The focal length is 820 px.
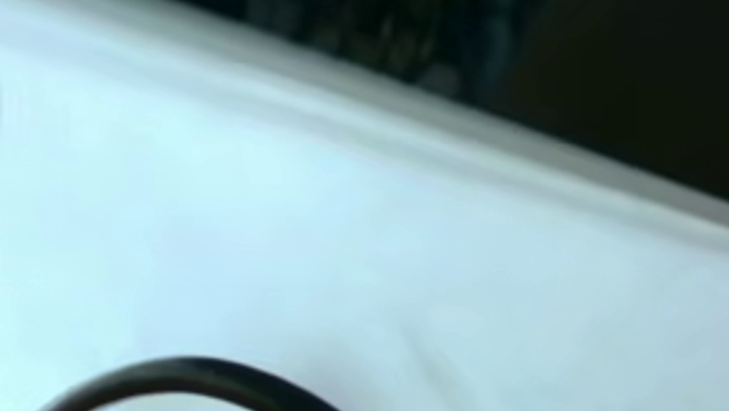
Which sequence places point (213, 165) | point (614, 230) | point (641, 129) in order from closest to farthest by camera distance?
point (213, 165) → point (614, 230) → point (641, 129)

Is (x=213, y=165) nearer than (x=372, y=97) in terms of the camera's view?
Yes

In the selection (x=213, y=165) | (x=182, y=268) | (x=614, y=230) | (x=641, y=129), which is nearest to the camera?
(x=213, y=165)

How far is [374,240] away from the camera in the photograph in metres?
0.60

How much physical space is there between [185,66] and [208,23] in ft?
0.14

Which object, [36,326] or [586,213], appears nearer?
[36,326]

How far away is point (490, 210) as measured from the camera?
619 mm

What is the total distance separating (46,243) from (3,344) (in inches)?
3.36

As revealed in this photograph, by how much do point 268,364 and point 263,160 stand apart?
0.18m

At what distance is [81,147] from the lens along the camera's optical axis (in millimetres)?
495

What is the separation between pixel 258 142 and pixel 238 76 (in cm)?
4.3

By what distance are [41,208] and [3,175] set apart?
0.03 meters

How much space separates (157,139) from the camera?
1.660 ft

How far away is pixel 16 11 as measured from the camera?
44.8 cm

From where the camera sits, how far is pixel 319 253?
59.3cm

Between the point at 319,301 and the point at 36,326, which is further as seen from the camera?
the point at 319,301

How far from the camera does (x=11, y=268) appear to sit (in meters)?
0.53

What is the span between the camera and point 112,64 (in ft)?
1.56

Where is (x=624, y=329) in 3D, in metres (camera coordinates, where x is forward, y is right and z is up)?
(0.765, 0.252, -0.119)

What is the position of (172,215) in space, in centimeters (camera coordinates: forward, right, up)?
(53.9, -11.8, -0.8)

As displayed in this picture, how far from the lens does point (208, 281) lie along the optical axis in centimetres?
57.7

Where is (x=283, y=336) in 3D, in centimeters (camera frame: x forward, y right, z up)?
(63.0, -5.9, -10.0)

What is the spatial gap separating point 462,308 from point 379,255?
0.11 m
